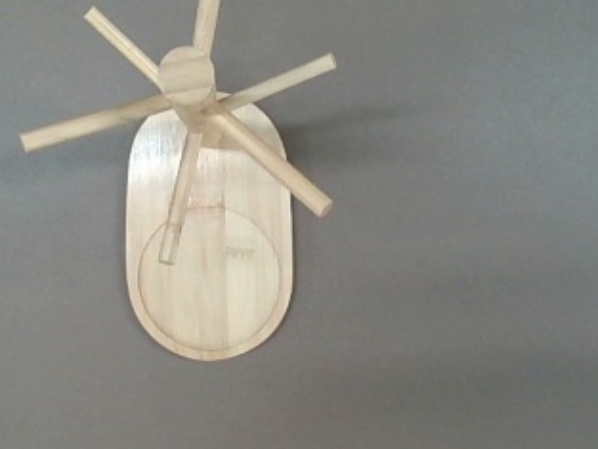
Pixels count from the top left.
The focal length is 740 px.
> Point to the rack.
[207, 251]
